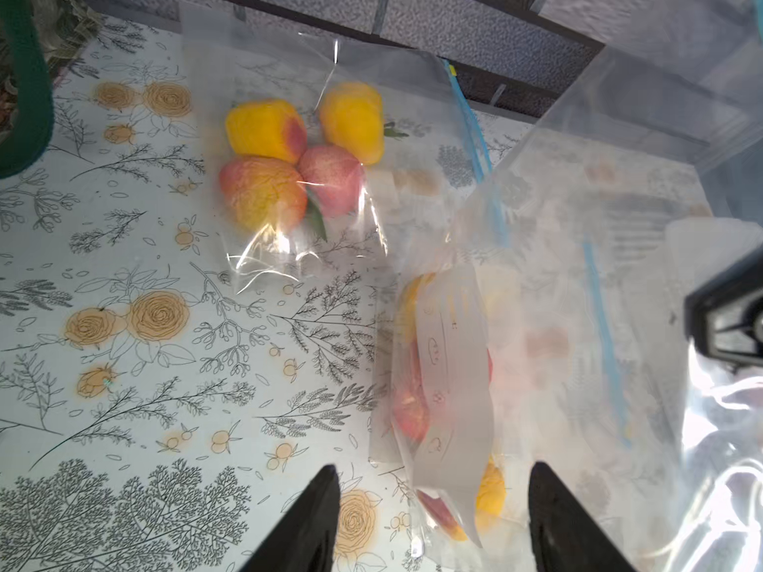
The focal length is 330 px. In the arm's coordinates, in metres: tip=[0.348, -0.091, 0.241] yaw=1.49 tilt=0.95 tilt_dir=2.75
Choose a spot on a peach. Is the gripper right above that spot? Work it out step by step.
Peach: at (262, 185)
Going straight down, the gripper lands at: (328, 457)
Gap right in the picture ≈ -0.084 m
Gap up in the picture ≈ 0.189 m
Picture right, in the arm's axes = (cos(yaw), sin(yaw)) = (cos(1.49), sin(1.49)) = (0.081, 0.997)
Picture up, in the arm's axes = (-sin(yaw), cos(yaw)) = (-0.997, 0.081)
Move = gap right × picture right + gap up × picture up = -0.084 × (0.081, 0.997) + 0.189 × (-0.997, 0.081) = (-0.195, -0.068) m
Goal = tip + move = (0.348, -0.091) + (-0.195, -0.068) = (0.153, -0.159) m
Length of the move = √((-0.195)² + (-0.068)²) = 0.207 m
Lined up (within 0.02 m)? 0.207 ≥ 0.02, so no
